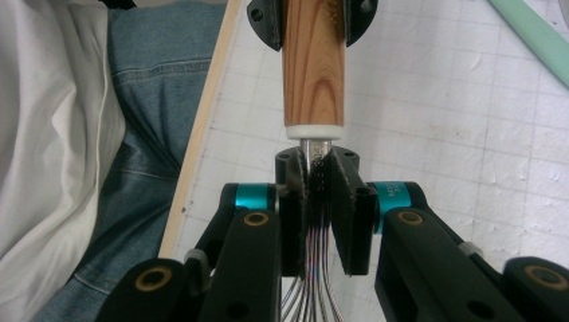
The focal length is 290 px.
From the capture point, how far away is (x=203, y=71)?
284 mm

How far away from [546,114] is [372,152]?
0.10 m

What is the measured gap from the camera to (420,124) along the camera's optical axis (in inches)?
6.86

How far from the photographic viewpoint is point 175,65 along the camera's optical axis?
11.16 inches

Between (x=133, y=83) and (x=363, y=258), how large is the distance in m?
0.29

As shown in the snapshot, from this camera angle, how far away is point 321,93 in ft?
0.27

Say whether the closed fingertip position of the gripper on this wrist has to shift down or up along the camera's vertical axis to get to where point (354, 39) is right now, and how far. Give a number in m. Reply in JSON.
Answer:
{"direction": "up", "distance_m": 0.039}

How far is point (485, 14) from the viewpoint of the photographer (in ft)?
0.59

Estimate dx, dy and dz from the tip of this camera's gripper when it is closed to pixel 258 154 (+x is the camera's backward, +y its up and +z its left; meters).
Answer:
(-0.073, 0.010, 0.026)

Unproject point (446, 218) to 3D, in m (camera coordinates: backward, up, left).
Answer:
(-0.164, -0.033, -0.091)

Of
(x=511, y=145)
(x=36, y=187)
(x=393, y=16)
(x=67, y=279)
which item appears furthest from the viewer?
(x=67, y=279)

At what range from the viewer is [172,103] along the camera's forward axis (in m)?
0.29

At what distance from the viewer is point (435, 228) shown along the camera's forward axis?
6.4 centimetres

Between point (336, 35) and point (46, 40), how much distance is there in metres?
0.27

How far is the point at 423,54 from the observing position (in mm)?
181

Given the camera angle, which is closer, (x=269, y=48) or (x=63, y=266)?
(x=269, y=48)

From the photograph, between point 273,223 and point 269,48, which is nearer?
point 273,223

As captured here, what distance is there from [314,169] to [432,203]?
108 millimetres

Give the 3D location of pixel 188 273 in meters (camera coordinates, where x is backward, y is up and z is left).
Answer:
(-0.057, -0.022, 0.019)

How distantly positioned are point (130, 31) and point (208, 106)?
0.597 feet

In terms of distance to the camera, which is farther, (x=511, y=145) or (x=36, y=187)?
(x=36, y=187)

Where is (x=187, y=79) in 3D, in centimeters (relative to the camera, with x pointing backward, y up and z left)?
(-28.6, 7.9, 9.6)

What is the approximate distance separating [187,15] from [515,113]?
0.29 metres

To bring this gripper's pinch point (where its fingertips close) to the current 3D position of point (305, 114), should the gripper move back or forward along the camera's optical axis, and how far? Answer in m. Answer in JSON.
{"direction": "back", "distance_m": 0.029}

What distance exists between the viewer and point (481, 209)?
162 millimetres

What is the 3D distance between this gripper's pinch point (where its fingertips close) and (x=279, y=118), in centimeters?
8.3

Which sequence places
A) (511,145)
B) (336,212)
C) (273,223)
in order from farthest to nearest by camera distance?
(511,145)
(336,212)
(273,223)
